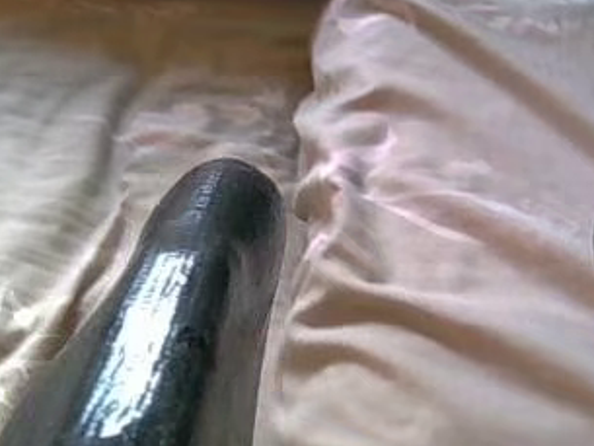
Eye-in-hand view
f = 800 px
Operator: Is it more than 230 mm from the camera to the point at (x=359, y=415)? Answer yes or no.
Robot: yes
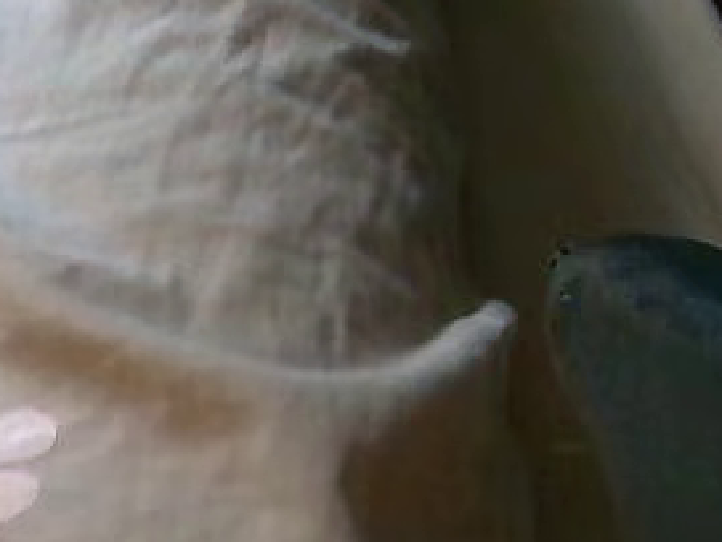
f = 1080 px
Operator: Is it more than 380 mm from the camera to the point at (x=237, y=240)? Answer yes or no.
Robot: no
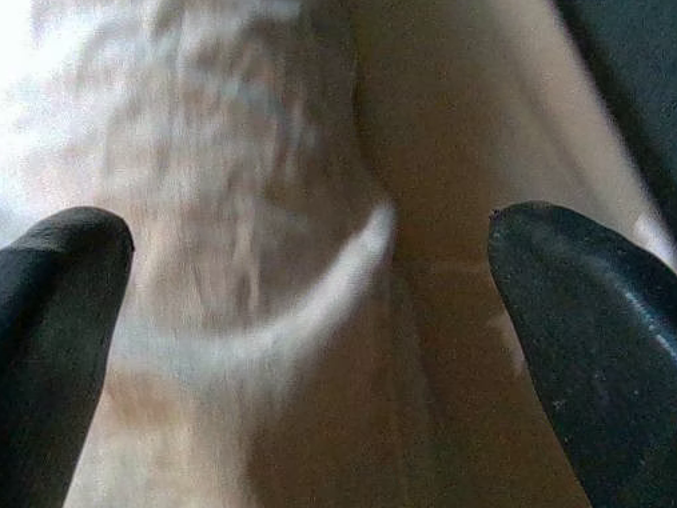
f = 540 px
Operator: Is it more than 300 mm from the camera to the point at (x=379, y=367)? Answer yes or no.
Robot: no
